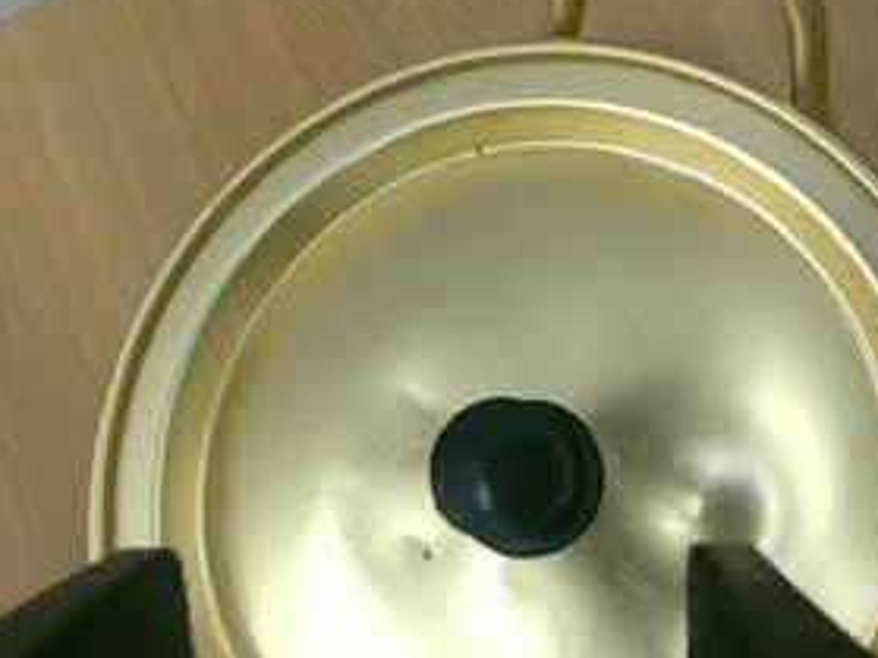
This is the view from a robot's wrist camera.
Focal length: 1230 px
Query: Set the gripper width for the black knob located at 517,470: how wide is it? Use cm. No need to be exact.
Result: 3 cm
